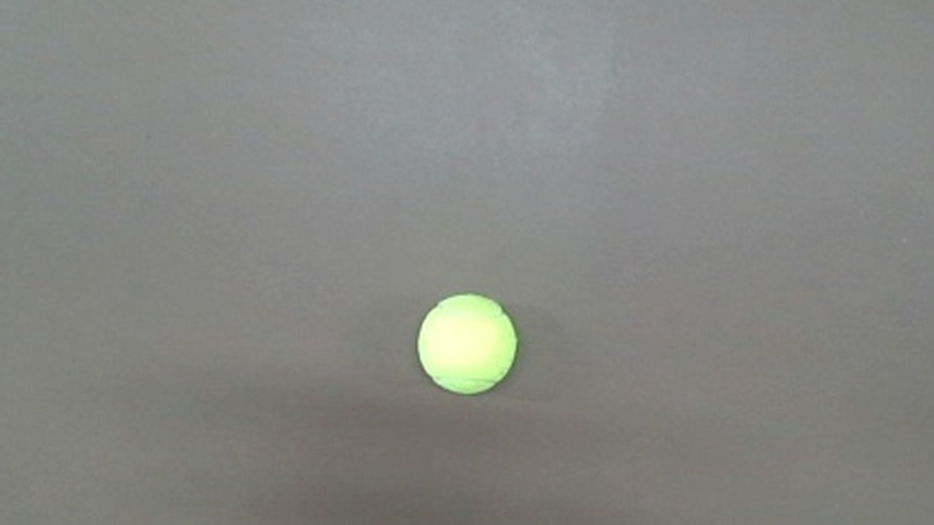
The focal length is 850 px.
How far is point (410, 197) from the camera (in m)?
0.594
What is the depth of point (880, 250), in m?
0.590
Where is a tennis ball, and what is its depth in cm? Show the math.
Position in the image: (464, 335)
Endpoints: (418, 344), (515, 344)
Size in the image = 515 − 418 = 97 px
Physical size ≈ 6.3 cm
Depth = focal length × physical size / size in the image = 850 × 6.3 / 97 = 55.2 cm
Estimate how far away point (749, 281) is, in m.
0.594
